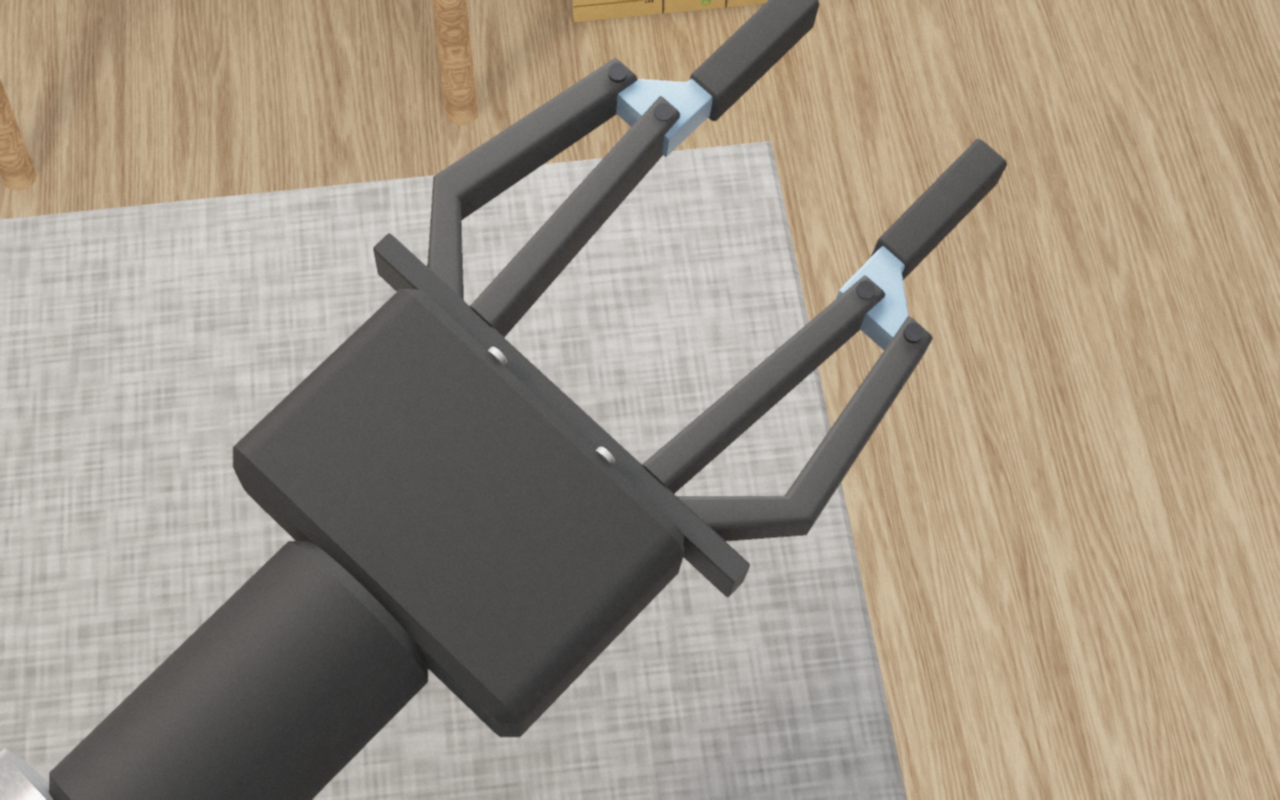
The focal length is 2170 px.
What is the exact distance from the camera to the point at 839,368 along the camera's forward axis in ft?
5.693

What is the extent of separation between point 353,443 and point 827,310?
114mm

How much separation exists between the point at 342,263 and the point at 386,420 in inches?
7.81

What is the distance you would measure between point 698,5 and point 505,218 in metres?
1.292

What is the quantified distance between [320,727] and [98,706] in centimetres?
15.2

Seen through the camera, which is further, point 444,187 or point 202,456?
point 202,456

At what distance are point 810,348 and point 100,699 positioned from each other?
0.228 meters

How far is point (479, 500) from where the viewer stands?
48.1 centimetres

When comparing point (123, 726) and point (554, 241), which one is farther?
point (554, 241)

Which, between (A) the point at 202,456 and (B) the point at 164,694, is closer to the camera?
(B) the point at 164,694

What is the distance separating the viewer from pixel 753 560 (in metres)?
0.616

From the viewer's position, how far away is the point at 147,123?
188.0cm

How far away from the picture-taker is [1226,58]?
1.913 meters

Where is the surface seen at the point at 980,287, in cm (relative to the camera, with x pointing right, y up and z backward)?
(27.9, 9.2, -177.8)

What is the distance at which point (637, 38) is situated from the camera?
1.930 metres

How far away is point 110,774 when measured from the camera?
0.454 m

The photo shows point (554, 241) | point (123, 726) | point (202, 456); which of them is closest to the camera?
point (123, 726)

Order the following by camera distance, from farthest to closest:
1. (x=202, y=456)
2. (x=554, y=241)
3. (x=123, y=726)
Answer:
1. (x=202, y=456)
2. (x=554, y=241)
3. (x=123, y=726)

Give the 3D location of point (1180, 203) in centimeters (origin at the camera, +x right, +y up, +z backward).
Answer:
(45.4, 16.5, -182.4)

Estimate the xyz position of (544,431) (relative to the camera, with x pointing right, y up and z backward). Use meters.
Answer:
(-0.021, -0.007, -0.486)

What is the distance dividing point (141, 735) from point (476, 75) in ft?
4.899

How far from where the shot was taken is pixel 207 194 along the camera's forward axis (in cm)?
183.6

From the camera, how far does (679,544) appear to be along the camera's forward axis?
48.2 cm
